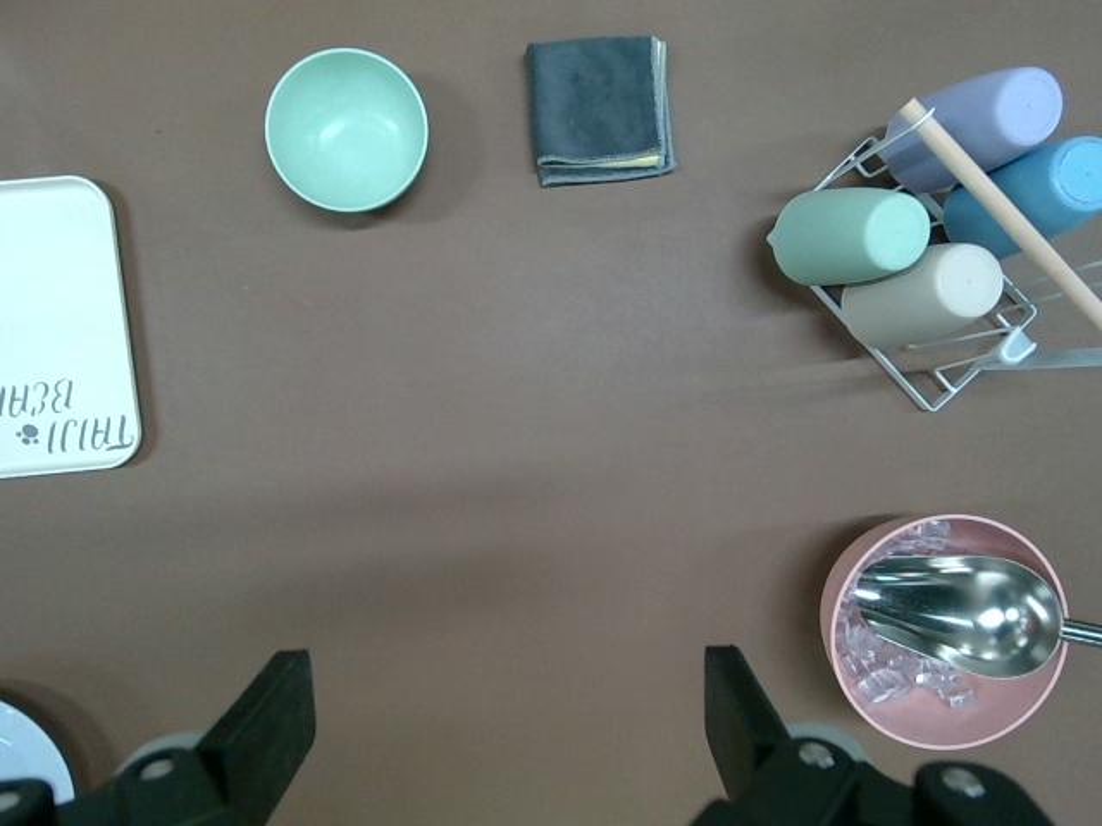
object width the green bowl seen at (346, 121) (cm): 13.5
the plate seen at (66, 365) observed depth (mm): 608
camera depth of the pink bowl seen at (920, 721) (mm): 571
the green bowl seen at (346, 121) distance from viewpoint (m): 0.587
